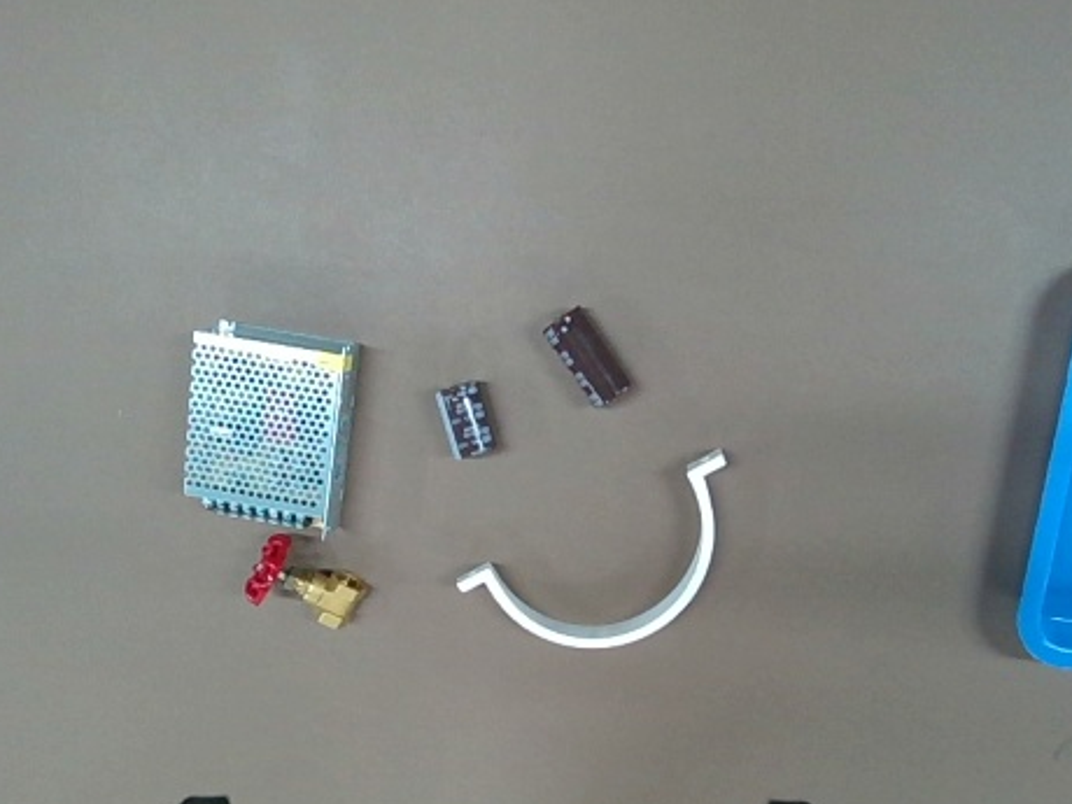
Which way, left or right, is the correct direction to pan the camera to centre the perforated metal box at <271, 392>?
Left

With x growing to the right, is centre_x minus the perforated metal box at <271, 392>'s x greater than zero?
Yes

